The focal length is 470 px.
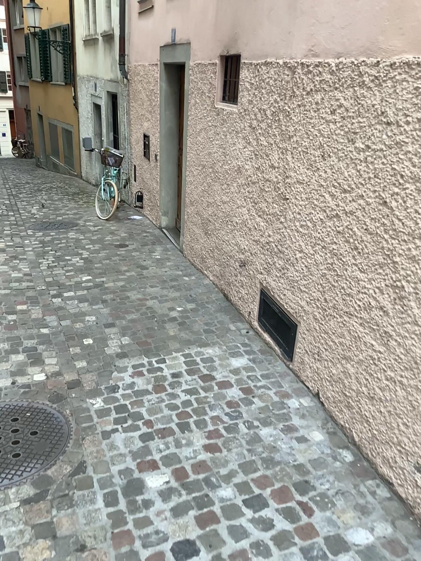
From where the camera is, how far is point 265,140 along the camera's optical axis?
320cm

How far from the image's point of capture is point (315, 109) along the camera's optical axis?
256cm

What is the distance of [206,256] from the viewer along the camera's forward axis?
184 inches

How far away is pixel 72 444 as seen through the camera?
2316 mm

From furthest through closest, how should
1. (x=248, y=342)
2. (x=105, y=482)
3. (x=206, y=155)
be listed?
(x=206, y=155), (x=248, y=342), (x=105, y=482)

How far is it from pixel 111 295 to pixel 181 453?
2221mm

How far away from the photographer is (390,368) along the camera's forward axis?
81.4 inches

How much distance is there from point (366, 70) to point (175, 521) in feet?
6.97

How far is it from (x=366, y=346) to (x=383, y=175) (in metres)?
0.80

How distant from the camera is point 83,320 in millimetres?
3746

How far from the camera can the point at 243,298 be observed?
378 cm

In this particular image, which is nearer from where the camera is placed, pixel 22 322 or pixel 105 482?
pixel 105 482

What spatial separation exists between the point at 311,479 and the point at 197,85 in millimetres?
3581

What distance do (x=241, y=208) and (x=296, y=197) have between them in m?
0.93

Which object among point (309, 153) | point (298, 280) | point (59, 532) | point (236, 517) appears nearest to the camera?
point (59, 532)

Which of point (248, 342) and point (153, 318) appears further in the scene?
point (153, 318)

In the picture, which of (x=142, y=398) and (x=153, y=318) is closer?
(x=142, y=398)

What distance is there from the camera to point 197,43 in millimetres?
4289

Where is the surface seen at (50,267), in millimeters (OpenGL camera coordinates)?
(-1686, 74, -4926)

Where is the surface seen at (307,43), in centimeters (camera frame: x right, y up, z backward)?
(55, 129, -261)

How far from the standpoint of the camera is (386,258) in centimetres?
205

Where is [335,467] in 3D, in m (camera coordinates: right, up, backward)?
(0.60, -0.93, -2.24)

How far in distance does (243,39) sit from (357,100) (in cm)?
166
